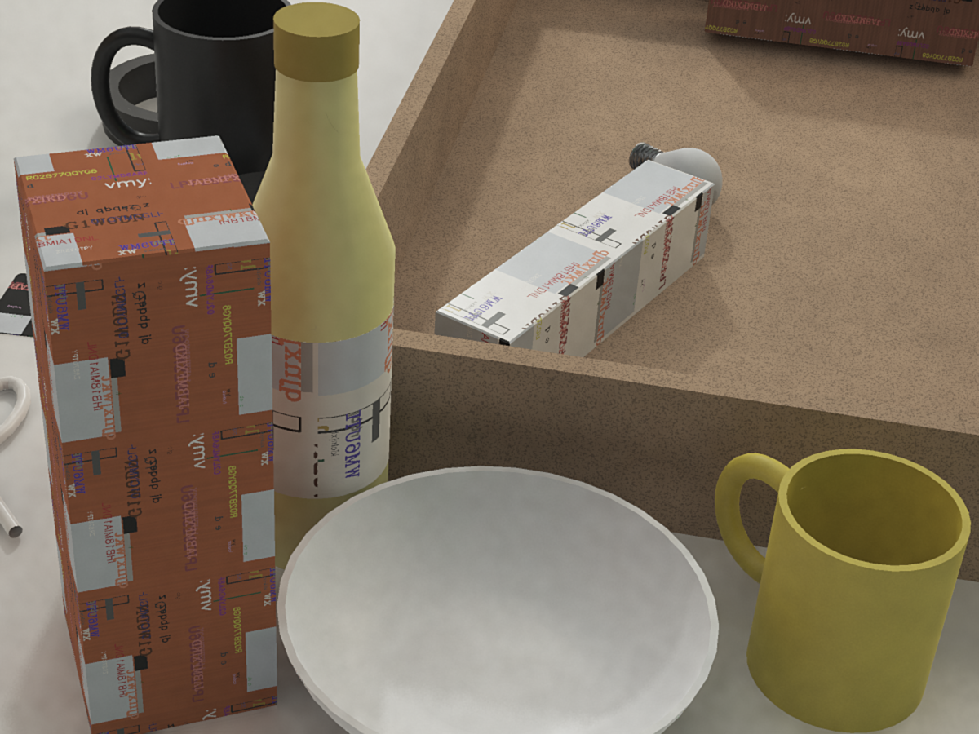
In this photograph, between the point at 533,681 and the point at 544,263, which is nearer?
the point at 533,681

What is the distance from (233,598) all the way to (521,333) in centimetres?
22.0

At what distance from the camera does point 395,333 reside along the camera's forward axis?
71.7cm

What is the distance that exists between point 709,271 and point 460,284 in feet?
0.443

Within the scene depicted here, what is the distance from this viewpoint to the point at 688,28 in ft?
3.862

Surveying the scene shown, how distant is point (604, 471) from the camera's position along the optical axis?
2.383 feet

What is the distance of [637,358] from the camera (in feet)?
2.758

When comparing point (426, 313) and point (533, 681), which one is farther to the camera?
point (426, 313)

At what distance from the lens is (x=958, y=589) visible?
71.8 centimetres

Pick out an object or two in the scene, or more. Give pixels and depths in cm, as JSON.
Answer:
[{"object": "box", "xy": [157, 426], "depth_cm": 55.0}, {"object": "mug", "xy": [835, 606], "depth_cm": 61.5}]

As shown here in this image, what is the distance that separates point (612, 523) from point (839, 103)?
0.495m

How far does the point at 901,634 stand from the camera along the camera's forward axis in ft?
2.033

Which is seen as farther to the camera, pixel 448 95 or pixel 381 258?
pixel 448 95

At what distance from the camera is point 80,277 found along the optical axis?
1.672ft

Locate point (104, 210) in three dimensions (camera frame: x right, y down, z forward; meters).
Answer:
(-0.120, -0.049, 0.534)

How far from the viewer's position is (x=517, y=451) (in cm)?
72.9

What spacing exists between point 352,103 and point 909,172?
0.512 metres

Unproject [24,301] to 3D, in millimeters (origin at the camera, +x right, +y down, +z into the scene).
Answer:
(-232, -33, 854)
